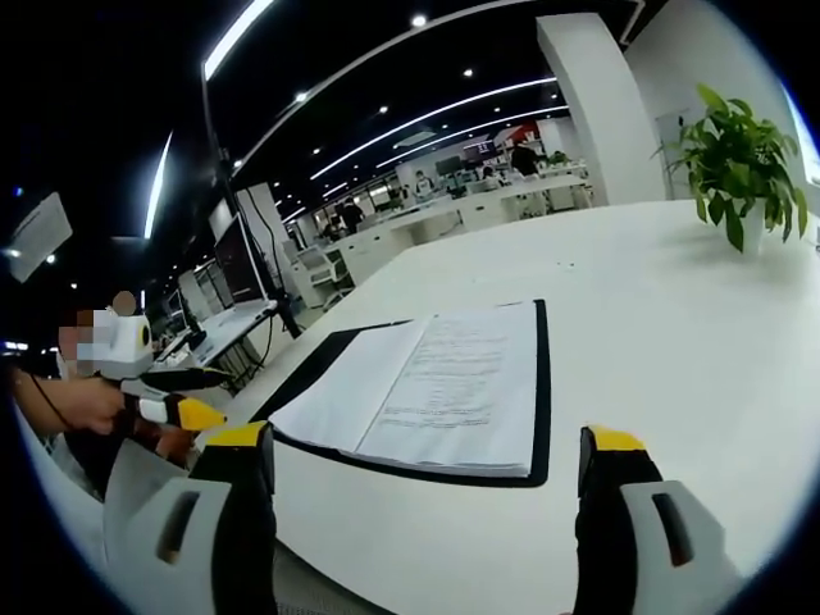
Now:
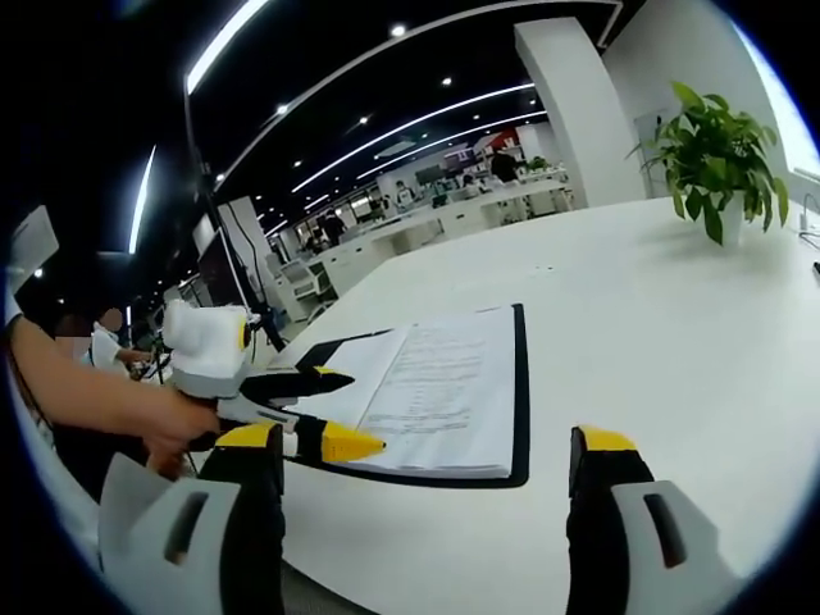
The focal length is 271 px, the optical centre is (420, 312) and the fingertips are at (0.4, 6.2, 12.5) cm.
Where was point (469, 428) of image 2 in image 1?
[489, 425]
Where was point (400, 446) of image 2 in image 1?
[418, 440]
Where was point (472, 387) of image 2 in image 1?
[493, 383]
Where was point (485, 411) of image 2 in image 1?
[506, 407]
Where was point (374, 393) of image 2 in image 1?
[393, 385]
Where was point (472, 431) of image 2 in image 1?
[492, 428]
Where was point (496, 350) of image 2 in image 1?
[517, 346]
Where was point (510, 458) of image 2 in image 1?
[530, 456]
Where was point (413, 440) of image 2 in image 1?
[432, 434]
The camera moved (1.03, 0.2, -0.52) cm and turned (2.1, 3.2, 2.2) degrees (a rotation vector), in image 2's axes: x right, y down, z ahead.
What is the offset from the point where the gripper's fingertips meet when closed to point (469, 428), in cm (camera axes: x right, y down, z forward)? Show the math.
In image 1: (489, 425)
Lens distortion: too large to triangulate
Depth by eye ≈ 24.3 cm
Right of the camera ≈ 4.7 cm
Down from the camera ≈ 11.3 cm
Offset = (right, down, depth) − fingertips = (4.7, 11.3, 24.3) − (0.4, 6.2, 12.5) = (4.3, 5.1, 11.8) cm
Between the fingers? no
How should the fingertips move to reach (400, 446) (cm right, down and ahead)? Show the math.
In image 1: (418, 440)
Lens distortion: small
Corrected for the turn = (418, 440) rotated by (-2.1, -3.2, -2.2) degrees = (408, 453)
Disparity in x = 408 − 400 = 8 px, too small to triangulate
Depth by eye ≈ 25.4 cm
Right of the camera ≈ -2.1 cm
Down from the camera ≈ 13.8 cm
Offset = (right, down, depth) − fingertips = (-2.1, 13.8, 25.4) − (0.4, 6.2, 12.5) = (-2.5, 7.6, 12.9) cm
Between the fingers? no
